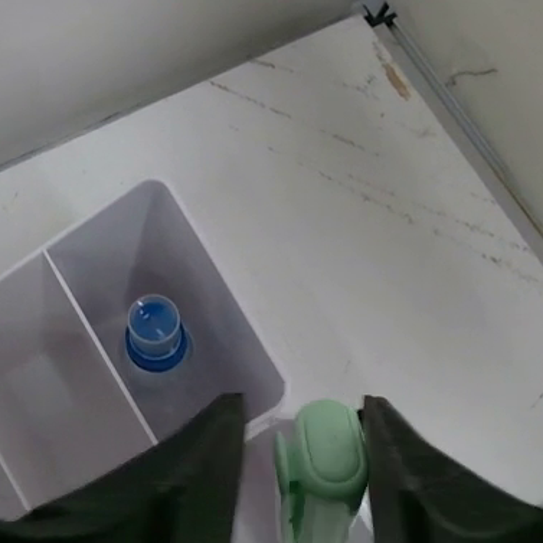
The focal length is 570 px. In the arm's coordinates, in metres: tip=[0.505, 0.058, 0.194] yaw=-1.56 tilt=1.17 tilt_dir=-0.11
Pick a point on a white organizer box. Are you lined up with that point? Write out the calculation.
White organizer box: at (15, 402)
Going straight down, the gripper lands at: (303, 406)
Offset right in the picture ≈ -0.113 m
Offset up in the picture ≈ 0.025 m
Picture right, in the arm's axes = (cos(yaw), sin(yaw)) = (cos(-1.56), sin(-1.56)) = (0.011, -1.000)
Picture up, in the arm's axes = (-sin(yaw), cos(yaw)) = (1.000, 0.011)
Move = offset right × picture right + offset up × picture up = -0.113 × (0.011, -1.000) + 0.025 × (1.000, 0.011) = (0.024, 0.113) m
Target = tip + move = (0.505, 0.058) + (0.024, 0.113) = (0.529, 0.171) m
Distance to move = √(0.024² + 0.113²) = 0.116 m
Lined up (within 0.02 m)? 0.116 ≥ 0.02, so no
